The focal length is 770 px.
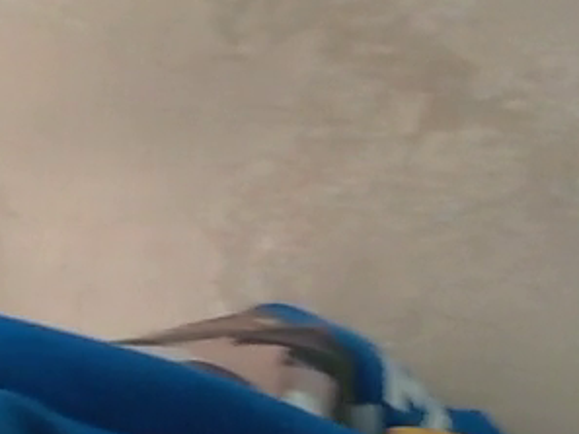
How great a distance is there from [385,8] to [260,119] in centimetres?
7.3

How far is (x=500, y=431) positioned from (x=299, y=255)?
10.4 cm

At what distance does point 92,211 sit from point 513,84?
238mm

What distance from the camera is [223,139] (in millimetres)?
363

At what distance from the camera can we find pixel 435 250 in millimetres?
282

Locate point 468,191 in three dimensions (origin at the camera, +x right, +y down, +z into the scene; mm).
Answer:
(61, -9, 279)

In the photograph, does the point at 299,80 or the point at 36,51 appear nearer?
the point at 299,80

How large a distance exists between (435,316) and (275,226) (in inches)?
3.29

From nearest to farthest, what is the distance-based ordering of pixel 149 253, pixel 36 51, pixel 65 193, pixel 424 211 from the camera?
pixel 424 211 < pixel 149 253 < pixel 65 193 < pixel 36 51

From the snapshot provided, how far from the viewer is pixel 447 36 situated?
0.296 metres

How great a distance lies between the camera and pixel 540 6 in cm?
27.4

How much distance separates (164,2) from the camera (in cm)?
41.2

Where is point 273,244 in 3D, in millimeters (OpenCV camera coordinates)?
(-8, 11, 330)

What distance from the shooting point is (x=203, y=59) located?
382mm

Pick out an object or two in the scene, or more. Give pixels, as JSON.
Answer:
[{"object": "white printed graphic", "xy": [324, 380]}]

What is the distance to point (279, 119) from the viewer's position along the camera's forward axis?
13.47 inches

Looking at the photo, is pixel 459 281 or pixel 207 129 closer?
pixel 459 281

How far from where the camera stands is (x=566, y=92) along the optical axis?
26.3 centimetres
